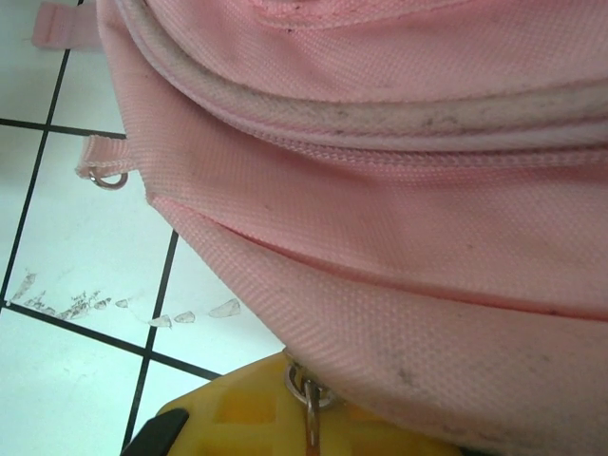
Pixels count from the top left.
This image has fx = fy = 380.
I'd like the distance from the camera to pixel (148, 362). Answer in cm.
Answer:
17.3
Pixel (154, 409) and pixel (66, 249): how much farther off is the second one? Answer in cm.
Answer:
2.6
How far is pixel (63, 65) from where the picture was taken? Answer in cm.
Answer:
21.3
